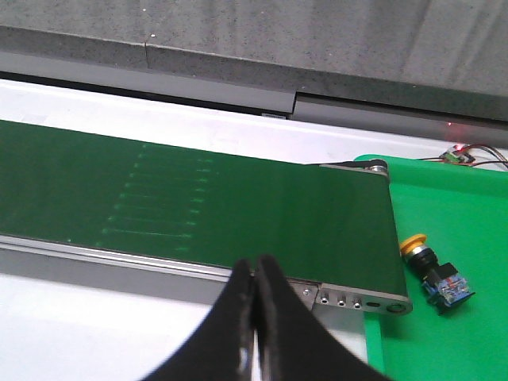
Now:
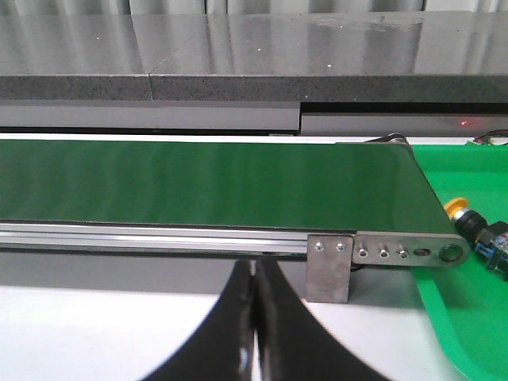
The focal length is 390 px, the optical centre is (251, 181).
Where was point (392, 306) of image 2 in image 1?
[342, 330]
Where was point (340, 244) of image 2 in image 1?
[306, 290]
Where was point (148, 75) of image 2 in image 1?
[144, 45]
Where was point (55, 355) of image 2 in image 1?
[58, 354]
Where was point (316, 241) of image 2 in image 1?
hidden
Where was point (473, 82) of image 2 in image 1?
[466, 97]
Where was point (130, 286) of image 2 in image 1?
[122, 288]
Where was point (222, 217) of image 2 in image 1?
[207, 253]
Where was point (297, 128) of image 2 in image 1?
[290, 111]
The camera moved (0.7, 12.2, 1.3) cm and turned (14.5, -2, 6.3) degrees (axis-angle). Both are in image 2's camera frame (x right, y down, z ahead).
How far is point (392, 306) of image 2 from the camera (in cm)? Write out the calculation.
Match in image 1: (342, 330)
Lens distortion: small
Without the rotation = (342, 330) rotated by (-14.5, 2, -6.3) degrees = (395, 446)
Parallax in y = 446 - 306 = 140 px
Pixels from centre = 446 - 181 = 265 px
Depth = (focal length * move down - pixels from centre * move ahead) / parallax = (390 * 12.2 - 265 * 1.3) / 140 = (4758 - 344.5) / 140 = 4413.5 / 140 = 31.5 cm
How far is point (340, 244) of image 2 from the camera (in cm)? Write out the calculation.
Match in image 1: (306, 290)
Lens distortion: small
Without the rotation = (306, 290) rotated by (-14.5, 2, -6.3) degrees = (346, 399)
Parallax in y = 399 - 244 = 155 px
Pixels from centre = 399 - 181 = 218 px
Depth = (focal length * move down - pixels from centre * move ahead) / parallax = (390 * 12.2 - 218 * 1.3) / 155 = (4758 - 283.4) / 155 = 4474.6 / 155 = 28.9 cm
